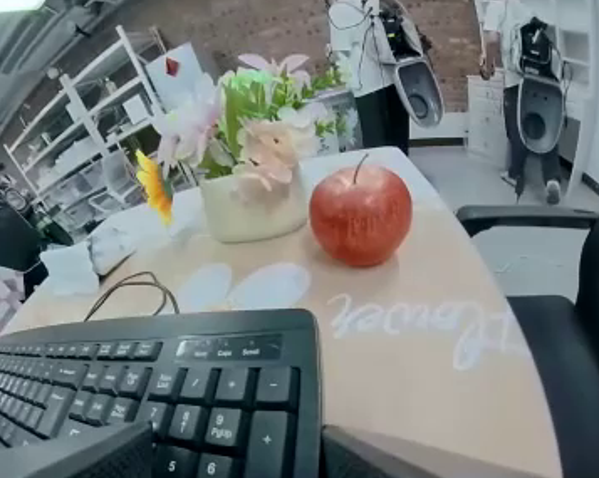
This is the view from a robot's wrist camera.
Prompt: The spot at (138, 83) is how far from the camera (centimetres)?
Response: 216.2 centimetres.

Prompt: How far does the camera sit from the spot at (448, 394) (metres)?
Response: 0.121 metres.

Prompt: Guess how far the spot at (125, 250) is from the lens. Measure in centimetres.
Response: 32.8 centimetres.

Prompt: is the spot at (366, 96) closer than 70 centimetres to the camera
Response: No.

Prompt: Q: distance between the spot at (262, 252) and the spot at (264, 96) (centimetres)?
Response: 15.2 centimetres.

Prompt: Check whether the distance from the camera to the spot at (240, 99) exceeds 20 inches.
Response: No.

